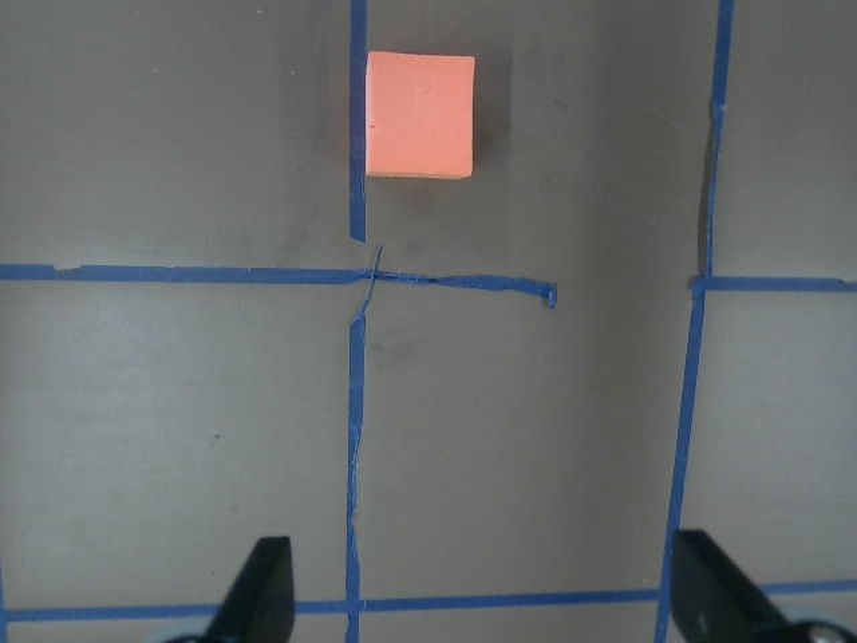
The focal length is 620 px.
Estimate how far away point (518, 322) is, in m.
0.425
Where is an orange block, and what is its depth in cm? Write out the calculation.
Location: (418, 94)
Edges: (417, 176), (420, 55)
Apparent size = sqrt((420 - 417)^2 + (176 - 55)^2) = 121 px
Actual size: about 6.3 cm
Depth = focal length * actual size / apparent size = 620 * 6.3 / 121 = 32.3 cm
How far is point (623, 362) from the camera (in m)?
0.438
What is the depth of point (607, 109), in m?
0.404
